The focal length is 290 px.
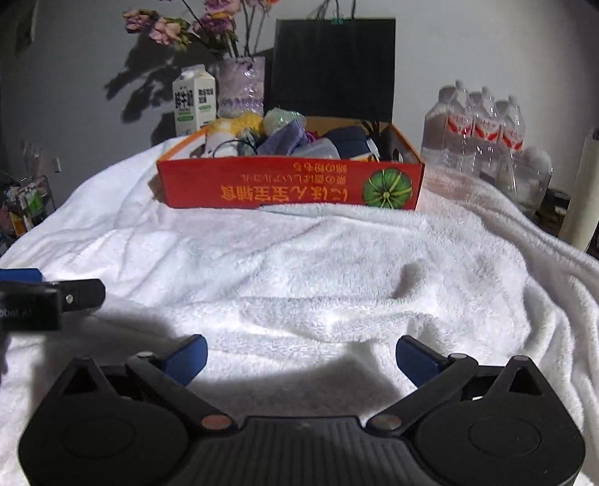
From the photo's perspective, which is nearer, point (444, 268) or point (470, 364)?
point (470, 364)

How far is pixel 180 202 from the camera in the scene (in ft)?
1.172

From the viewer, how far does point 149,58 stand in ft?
2.301

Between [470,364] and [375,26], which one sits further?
[375,26]

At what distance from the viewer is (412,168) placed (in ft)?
0.973

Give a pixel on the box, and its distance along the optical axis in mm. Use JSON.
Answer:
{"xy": [290, 182], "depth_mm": 324}

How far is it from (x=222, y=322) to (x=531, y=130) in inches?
27.82

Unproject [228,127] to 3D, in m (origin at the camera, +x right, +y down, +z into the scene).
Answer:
(-0.113, -0.186, 0.430)

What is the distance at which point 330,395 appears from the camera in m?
0.138

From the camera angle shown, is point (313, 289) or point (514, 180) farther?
point (514, 180)

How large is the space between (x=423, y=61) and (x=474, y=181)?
34.3 cm

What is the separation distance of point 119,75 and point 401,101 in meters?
0.931

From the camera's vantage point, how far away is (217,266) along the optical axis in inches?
8.70

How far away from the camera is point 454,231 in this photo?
281 millimetres

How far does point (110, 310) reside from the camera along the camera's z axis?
0.181 m

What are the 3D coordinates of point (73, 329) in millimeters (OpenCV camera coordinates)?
(-180, 63, 170)

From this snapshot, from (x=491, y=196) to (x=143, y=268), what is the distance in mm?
401

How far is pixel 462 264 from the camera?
244 millimetres
